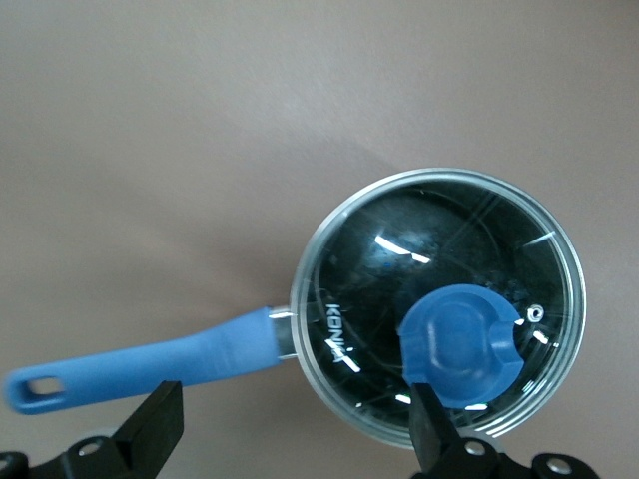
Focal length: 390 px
Operator: Would a 2 centimetres slot accommodate the knob widthwise? True or false?
Robot: false
Operator: Where along the depth axis is the knob, counting from the camera?
Robot: approximately 19.0 centimetres
